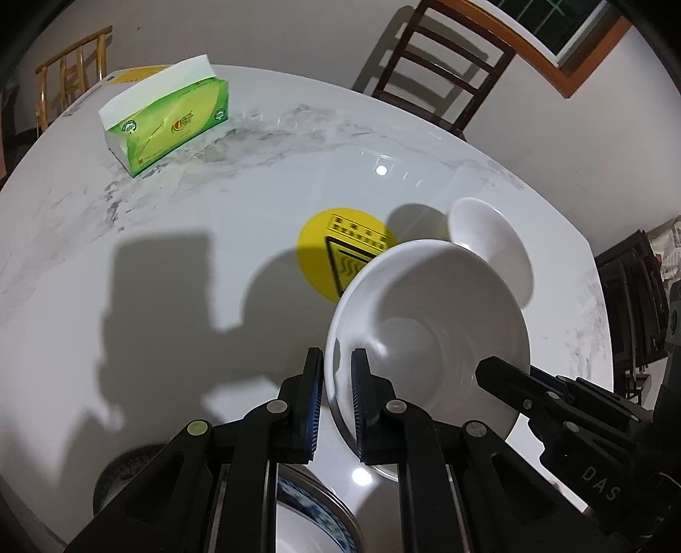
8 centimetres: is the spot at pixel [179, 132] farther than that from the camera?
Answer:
Yes
